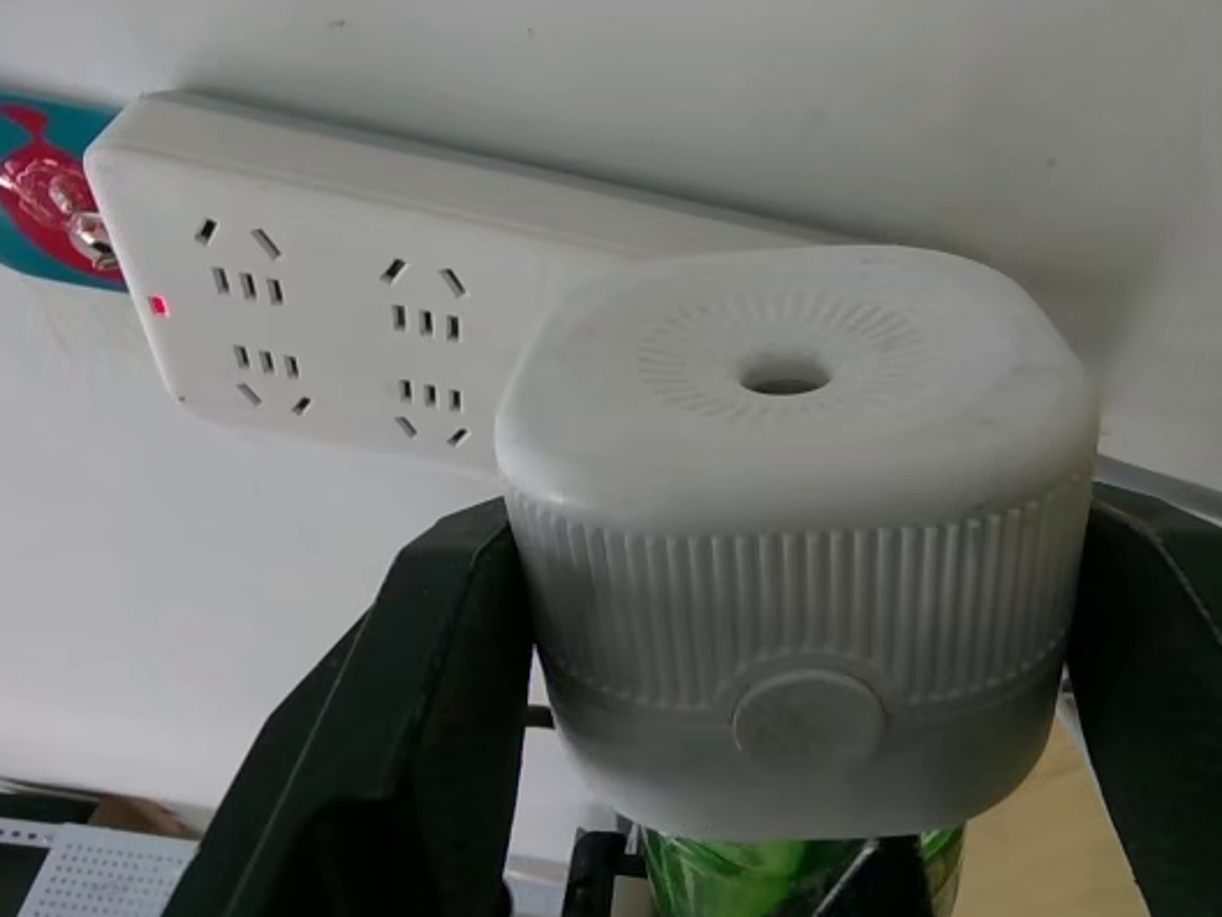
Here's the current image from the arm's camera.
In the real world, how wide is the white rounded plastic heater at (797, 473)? 5.0cm
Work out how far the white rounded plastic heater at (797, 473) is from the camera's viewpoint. 7.2cm
